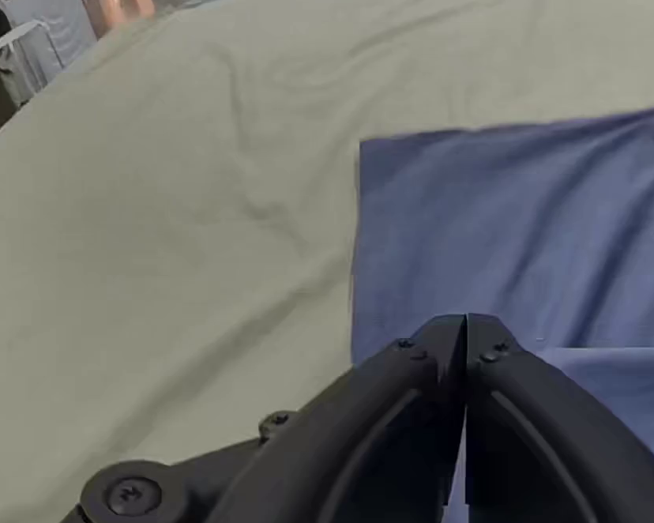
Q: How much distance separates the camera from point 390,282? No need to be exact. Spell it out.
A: two hundred ninety-five millimetres
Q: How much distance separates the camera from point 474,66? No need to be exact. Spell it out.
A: four hundred fifty-six millimetres
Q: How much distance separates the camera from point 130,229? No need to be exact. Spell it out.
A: four hundred thirteen millimetres
